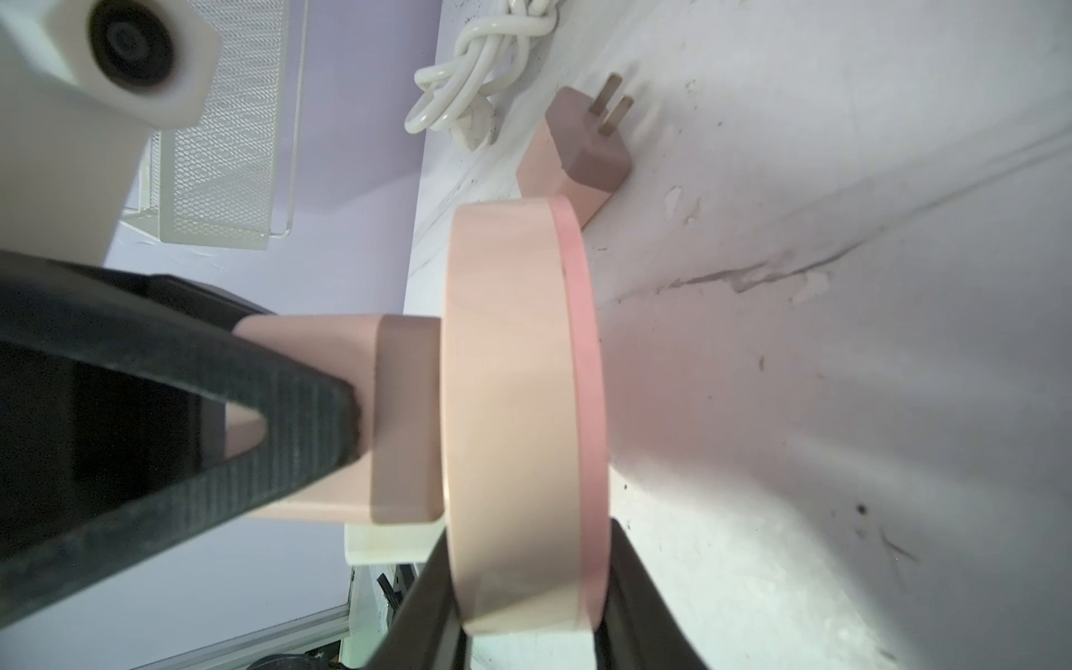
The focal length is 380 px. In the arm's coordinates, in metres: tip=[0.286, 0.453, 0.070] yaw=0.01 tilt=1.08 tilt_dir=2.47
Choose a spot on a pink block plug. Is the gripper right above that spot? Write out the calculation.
Pink block plug: pixel (400, 417)
Where the gripper would land: (674, 502)
Offset right in the image: about -0.003 m
Offset up in the image: about 0.030 m
Image right, in the arm's axes = (cos(yaw), sin(yaw)) = (cos(0.01), sin(0.01)) = (1.000, 0.010)
Image up, in the arm's axes = (-sin(yaw), cos(yaw)) = (-0.010, 1.000)
Move = offset right * image right + offset up * image up = -0.003 * (1.000, 0.010) + 0.030 * (-0.010, 1.000) = (-0.003, 0.030) m
Target = tip + move = (0.286, 0.453) + (-0.003, 0.030) = (0.283, 0.483) m
Distance to move = sqrt((-0.003)^2 + 0.030^2) = 0.030 m
Lined up (within 0.02 m)? 0.030 >= 0.02, so no
